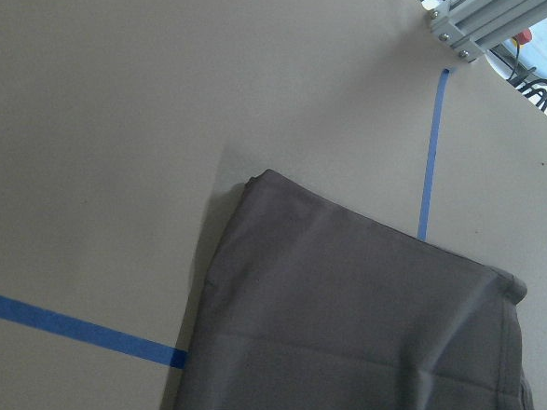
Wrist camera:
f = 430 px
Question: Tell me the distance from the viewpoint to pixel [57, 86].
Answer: 25.4 centimeters

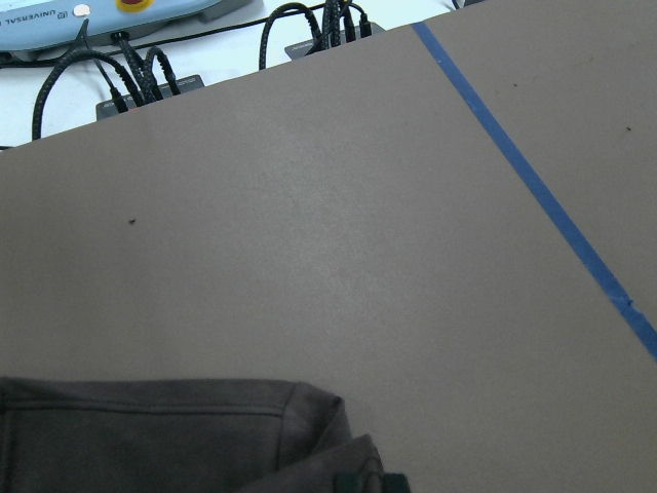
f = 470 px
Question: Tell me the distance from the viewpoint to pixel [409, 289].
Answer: 24.2 centimeters

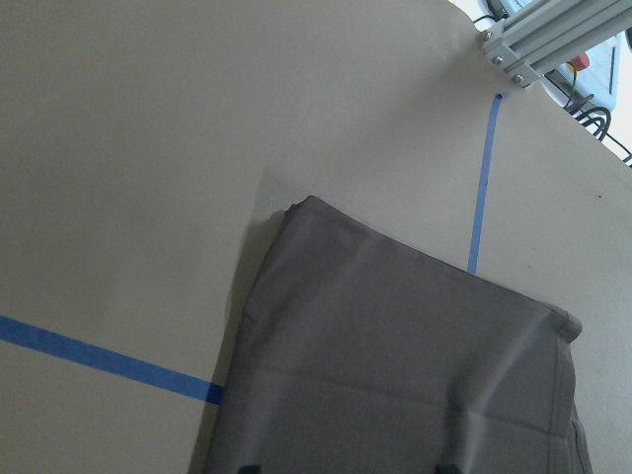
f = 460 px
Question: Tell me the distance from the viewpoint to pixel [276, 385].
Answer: 27.4 centimeters

